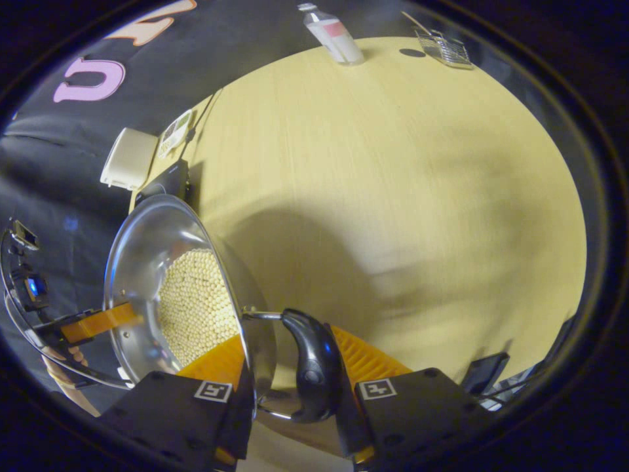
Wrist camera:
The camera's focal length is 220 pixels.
Prompt: Give me the direct distance from the spot at pixel (175, 242) to the spot at pixel (323, 164). Use centimeters.
Response: Approximately 21.7 cm.

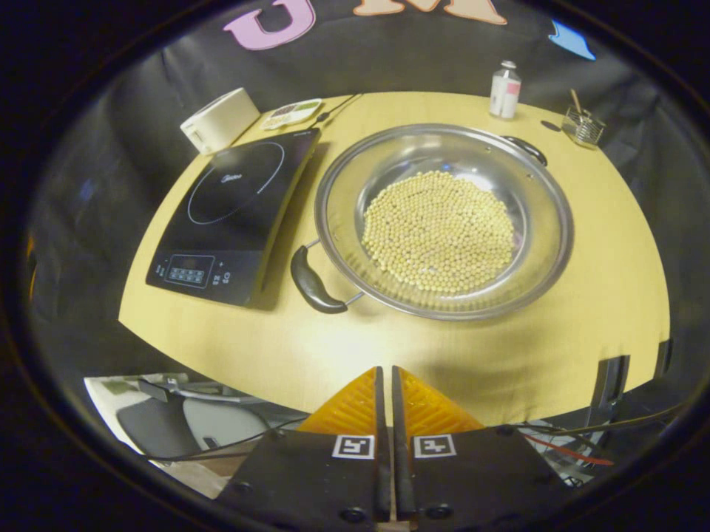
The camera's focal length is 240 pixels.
Prompt: Give me the direct distance from the spot at pixel (259, 218) to the spot at pixel (319, 346). Use centimeters.
Response: Approximately 19.7 cm.

